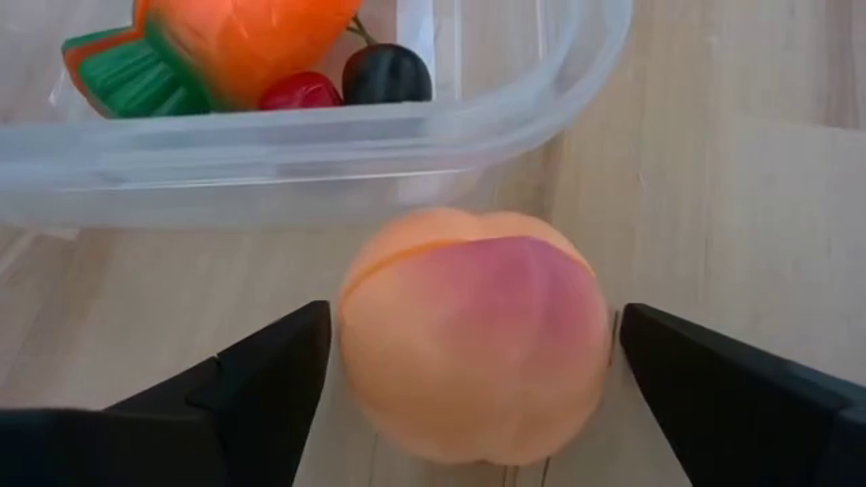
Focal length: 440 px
Prompt: What's the lateral misalignment of the peach-pink ball relative to the jaws? (in centimeters)
Response: Around 0.4 cm left.

Prompt: Tell the distance of the fingers tips to the orange carrot. (in centimeters)
Response: Close to 8.9 cm.

Prompt: Can you tell how far the peach-pink ball is from the camera? (in centimeters)
Response: Somewhere near 7.7 cm.

